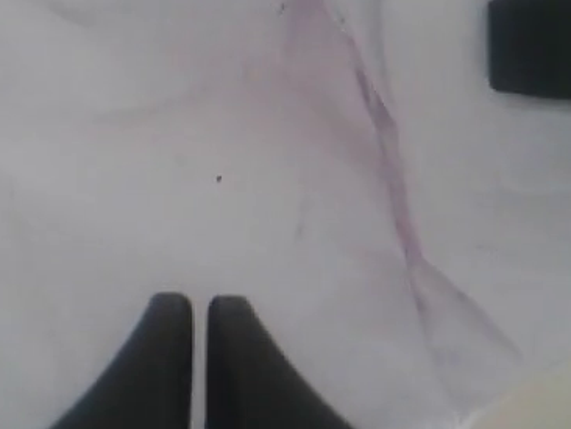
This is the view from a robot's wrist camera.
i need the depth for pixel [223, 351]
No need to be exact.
0.09m
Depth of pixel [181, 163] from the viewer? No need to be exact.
0.27m
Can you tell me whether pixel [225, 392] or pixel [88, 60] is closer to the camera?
pixel [225, 392]
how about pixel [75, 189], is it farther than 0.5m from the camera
no
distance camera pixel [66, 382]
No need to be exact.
0.23m
